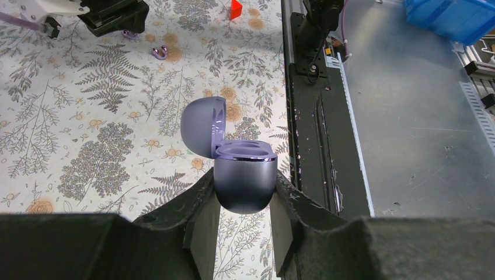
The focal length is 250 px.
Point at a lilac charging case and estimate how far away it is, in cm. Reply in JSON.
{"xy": [244, 171], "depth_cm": 9.9}
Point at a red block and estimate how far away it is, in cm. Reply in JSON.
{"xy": [236, 13], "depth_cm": 57.0}
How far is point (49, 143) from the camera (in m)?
0.364
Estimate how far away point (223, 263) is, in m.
0.341
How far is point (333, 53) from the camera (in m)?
0.588
